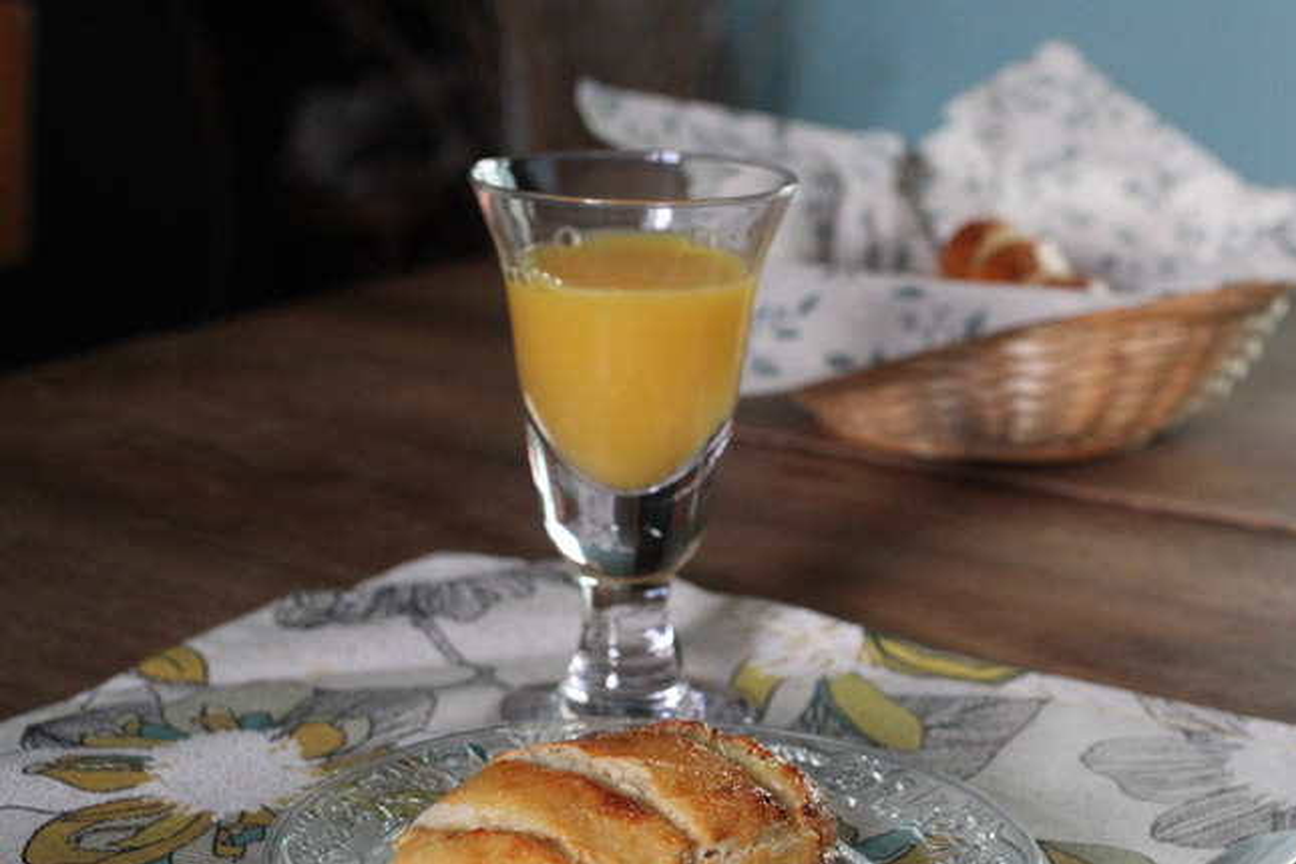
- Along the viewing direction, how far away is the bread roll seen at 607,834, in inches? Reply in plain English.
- About 23.4 in from the camera.
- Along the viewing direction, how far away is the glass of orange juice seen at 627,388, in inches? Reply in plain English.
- About 28.3 in from the camera.
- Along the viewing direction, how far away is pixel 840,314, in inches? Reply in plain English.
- About 37.1 in from the camera.
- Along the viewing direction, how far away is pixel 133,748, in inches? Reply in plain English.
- About 27.1 in from the camera.
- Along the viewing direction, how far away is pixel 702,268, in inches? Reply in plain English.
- About 28.1 in from the camera.
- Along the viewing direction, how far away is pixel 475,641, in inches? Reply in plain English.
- About 30.5 in from the camera.
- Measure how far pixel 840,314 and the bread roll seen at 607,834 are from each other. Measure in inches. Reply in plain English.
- approx 15.1 in
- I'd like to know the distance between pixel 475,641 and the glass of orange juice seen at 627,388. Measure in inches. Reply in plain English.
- Approximately 4.2 in.
